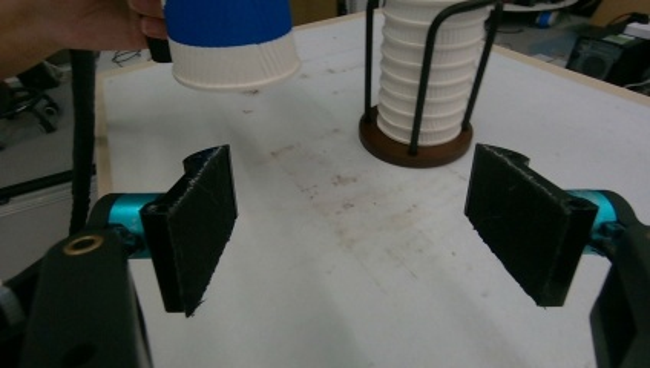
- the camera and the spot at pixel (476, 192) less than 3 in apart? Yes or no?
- No
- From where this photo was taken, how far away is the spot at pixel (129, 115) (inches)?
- About 15.3 in
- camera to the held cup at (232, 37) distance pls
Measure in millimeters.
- About 166 mm
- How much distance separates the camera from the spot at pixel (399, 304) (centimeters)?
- About 19.6 cm
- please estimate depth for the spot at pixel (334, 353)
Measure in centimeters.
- About 17.8 cm
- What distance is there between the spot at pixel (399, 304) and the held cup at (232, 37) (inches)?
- About 6.8 in
